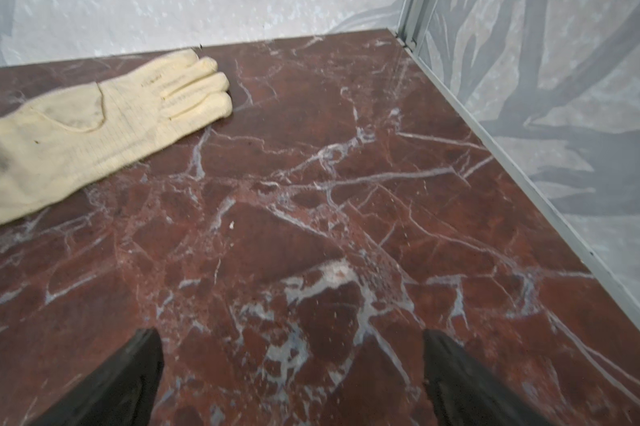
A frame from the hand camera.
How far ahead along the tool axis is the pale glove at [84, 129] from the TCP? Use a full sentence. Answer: The remaining forward travel before the fingers are even with the pale glove at [84, 129] is 20.3 cm.
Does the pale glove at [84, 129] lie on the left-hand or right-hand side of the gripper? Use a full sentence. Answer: For alignment with the pale glove at [84, 129], the direction of travel is left.
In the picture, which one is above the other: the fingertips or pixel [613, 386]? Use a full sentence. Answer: In the picture, the fingertips are above pixel [613, 386].
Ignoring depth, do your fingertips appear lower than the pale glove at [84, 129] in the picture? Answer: Yes.
